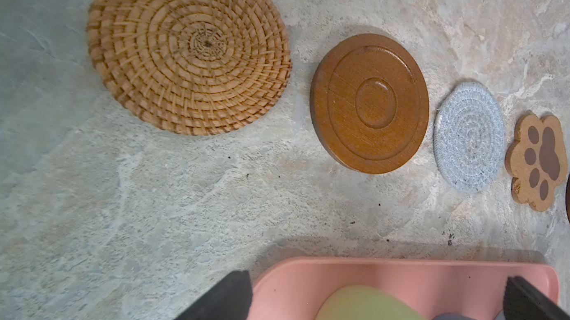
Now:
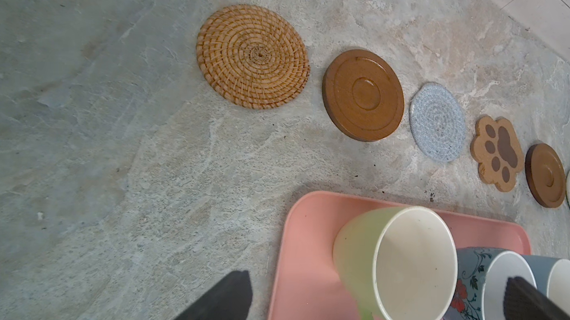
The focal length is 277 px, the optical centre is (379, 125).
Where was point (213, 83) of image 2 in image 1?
[121, 96]
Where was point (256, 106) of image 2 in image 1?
[199, 132]
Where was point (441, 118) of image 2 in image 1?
[476, 132]
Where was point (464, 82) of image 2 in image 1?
[510, 78]
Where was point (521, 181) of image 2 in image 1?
[560, 205]
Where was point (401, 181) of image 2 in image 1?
[413, 223]
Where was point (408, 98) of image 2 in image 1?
[434, 104]
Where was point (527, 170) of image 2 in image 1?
[569, 191]
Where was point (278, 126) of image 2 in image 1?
[236, 160]
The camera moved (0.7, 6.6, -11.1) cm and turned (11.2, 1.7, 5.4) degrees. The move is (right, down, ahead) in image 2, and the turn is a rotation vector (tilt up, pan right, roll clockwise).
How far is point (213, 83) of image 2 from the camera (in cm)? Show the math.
In image 1: (121, 96)
Lens distortion: small
With the camera's turn undone = (121, 96) rotated by (-11.2, -1.7, -5.4) degrees = (104, 176)
Parallax in x = 104 - 213 = -109 px
Pixels from centre = 104 - 379 = -275 px
Depth = (focal length * move right - pixels from centre * move ahead) / parallax = (277 * 0.7 - (-275) * (-11.1)) / (-109) = (193.9 - 3052.5) / (-109) = -2858.6 / (-109) = 26.2 cm
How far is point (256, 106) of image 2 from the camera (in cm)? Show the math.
In image 1: (199, 132)
Lens distortion: small
With the camera's turn undone = (199, 132) rotated by (-11.2, -1.7, -5.4) degrees = (185, 206)
Parallax in y = 206 - 106 = 100 px
Pixels from centre = 206 - 125 = 81 px
Depth = (focal length * move down - pixels from centre * move ahead) / parallax = (277 * 6.6 - 81 * (-11.1)) / 100 = (1828.2 - (-899.1)) / 100 = 2727.3 / 100 = 27.3 cm
